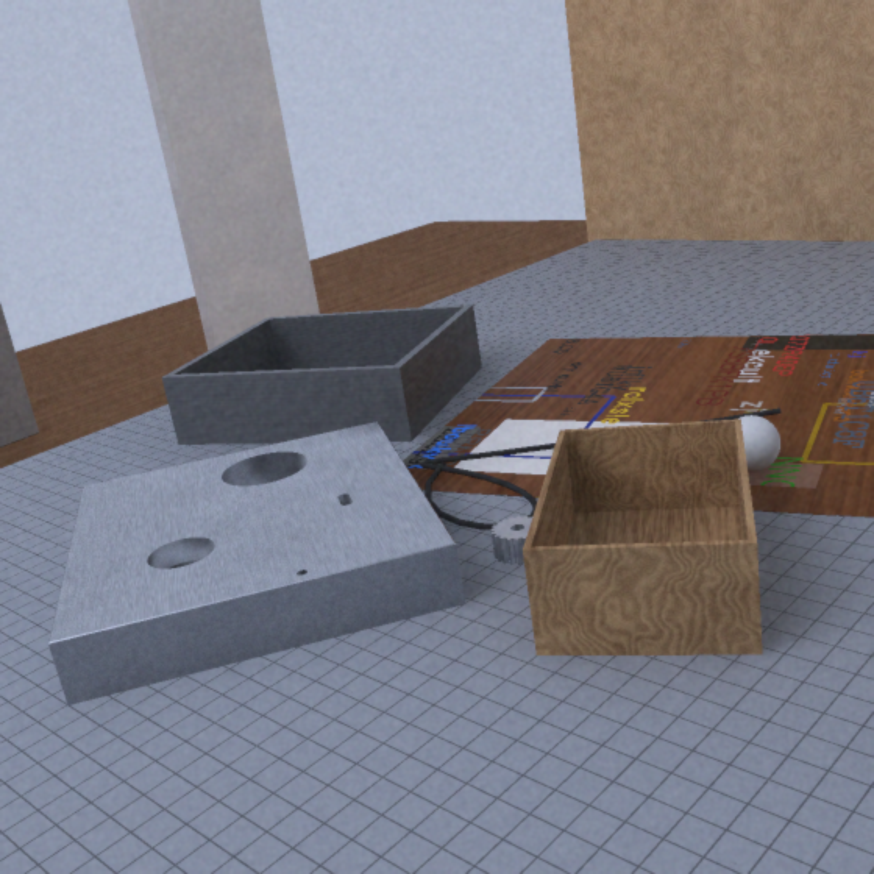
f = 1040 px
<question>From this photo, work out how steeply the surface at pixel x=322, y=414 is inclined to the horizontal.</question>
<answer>Approx. 90°</answer>
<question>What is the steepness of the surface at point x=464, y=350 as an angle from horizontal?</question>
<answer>Approx. 90°</answer>
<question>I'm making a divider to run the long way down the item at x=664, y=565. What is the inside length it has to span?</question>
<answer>Approx. 0.124 metres</answer>
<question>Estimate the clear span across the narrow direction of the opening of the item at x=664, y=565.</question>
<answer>Approx. 0.081 metres</answer>
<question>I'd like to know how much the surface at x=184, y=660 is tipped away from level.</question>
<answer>Approx. 90°</answer>
